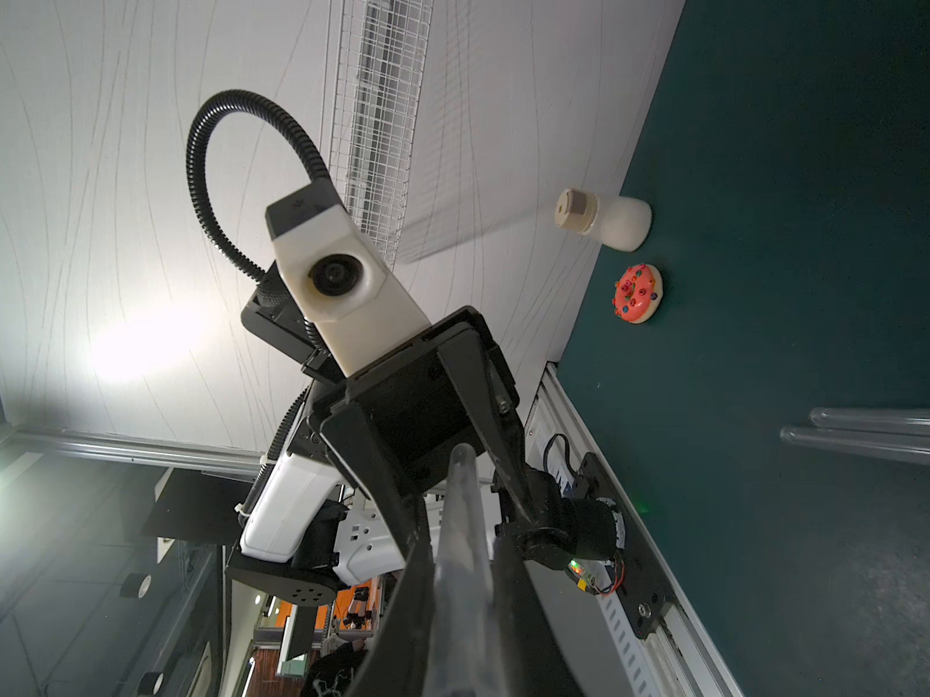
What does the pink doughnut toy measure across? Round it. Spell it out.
Six centimetres
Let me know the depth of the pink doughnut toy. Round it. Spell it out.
Forty-six centimetres
